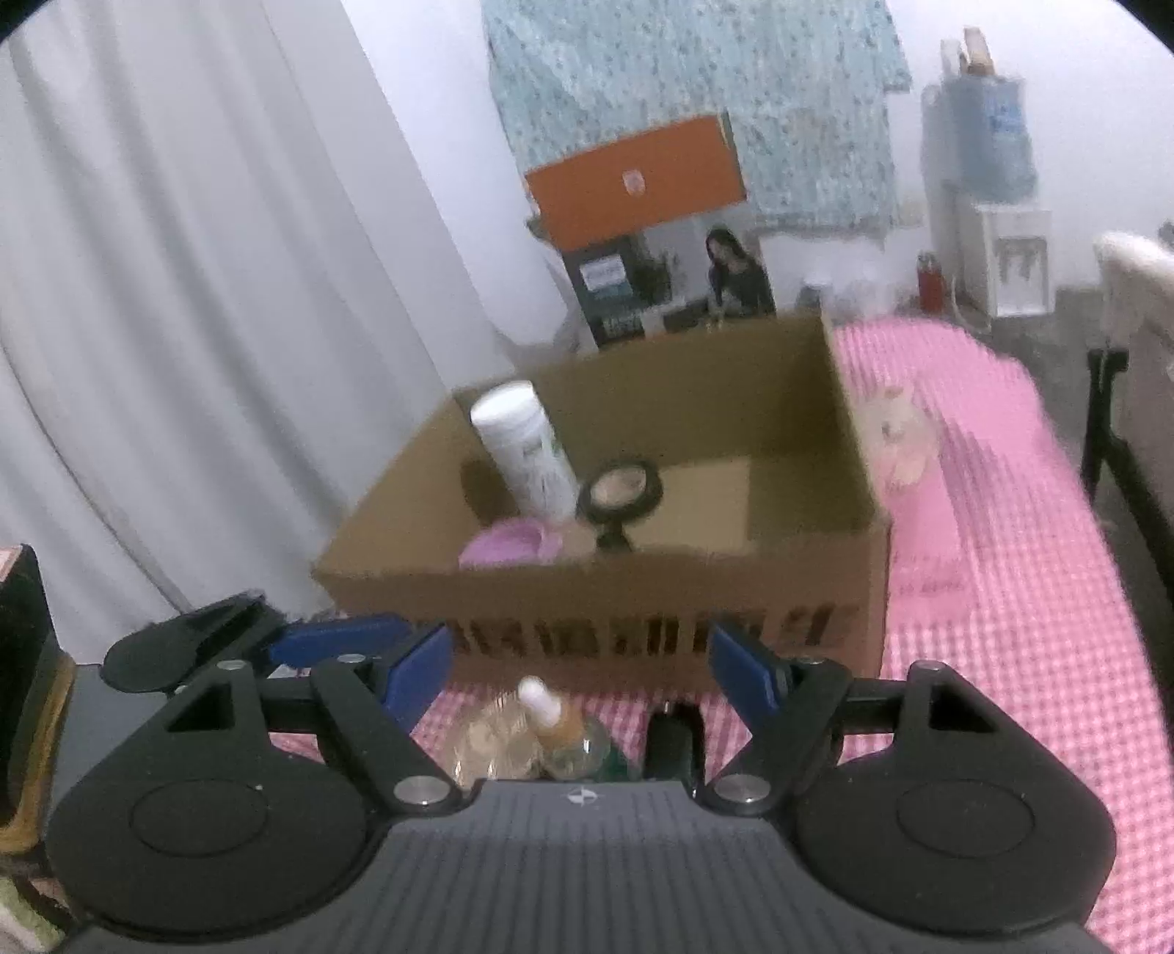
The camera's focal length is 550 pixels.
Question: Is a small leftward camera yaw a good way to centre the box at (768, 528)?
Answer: No.

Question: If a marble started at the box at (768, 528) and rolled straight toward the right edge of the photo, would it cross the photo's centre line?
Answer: No.

